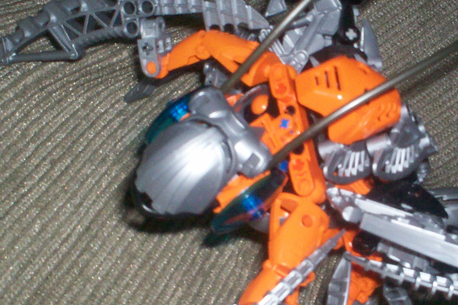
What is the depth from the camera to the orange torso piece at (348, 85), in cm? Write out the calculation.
Opposite edges: (320, 64), (377, 133)
Real span across the line of sight ≈ 3.3 cm
Span in pixels = √((377 − 320)² + (133 − 64)²) = 89 px
Focal length ≈ 1100 px
Depth = focal length × real span ÷ span in pixels = 1100 × 3.3 ÷ 89 = 40.8 cm
